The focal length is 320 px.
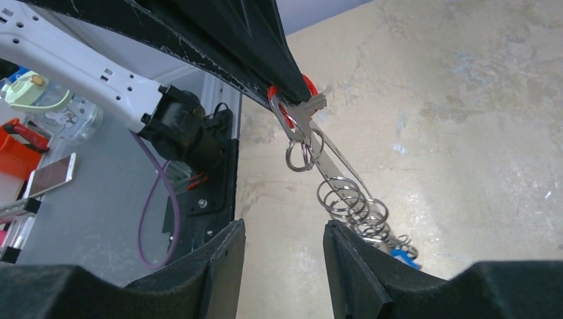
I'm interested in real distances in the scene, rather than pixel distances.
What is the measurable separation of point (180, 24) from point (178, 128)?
326 millimetres

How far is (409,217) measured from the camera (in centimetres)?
36.5

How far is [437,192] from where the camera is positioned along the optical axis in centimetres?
36.4

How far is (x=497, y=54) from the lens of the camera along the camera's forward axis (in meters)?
0.416

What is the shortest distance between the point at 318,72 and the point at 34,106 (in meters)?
0.596

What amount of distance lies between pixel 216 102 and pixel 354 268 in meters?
0.572

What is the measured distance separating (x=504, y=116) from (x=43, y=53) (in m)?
0.539

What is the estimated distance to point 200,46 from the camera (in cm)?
12.9

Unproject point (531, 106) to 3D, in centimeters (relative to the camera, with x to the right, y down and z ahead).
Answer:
(29.5, -6.3, 36.4)

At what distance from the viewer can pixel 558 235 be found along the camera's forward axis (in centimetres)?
29.5

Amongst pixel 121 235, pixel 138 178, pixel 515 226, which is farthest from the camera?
pixel 138 178

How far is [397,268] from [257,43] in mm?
100

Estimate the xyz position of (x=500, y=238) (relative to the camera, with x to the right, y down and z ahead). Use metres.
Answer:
(0.222, 0.080, 0.315)

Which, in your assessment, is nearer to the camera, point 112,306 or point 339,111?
point 112,306

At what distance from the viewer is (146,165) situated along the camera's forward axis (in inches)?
24.45

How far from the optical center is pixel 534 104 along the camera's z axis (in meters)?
0.363

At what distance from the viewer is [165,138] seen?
17.13 inches

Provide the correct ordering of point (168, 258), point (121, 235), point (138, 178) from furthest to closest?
point (138, 178) > point (121, 235) > point (168, 258)

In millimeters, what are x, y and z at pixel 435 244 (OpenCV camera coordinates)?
(167, 92, 338)

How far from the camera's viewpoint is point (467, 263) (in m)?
0.317

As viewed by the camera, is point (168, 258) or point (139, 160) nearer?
point (168, 258)

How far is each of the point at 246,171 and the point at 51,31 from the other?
0.302 metres

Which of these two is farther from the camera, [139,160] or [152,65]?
[152,65]
